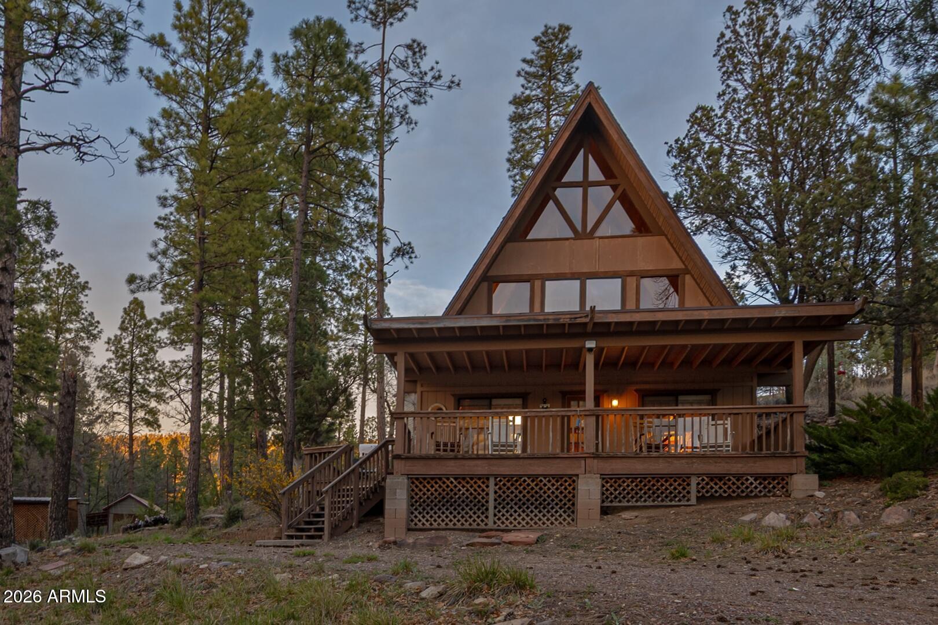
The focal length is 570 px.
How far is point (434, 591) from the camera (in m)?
6.63
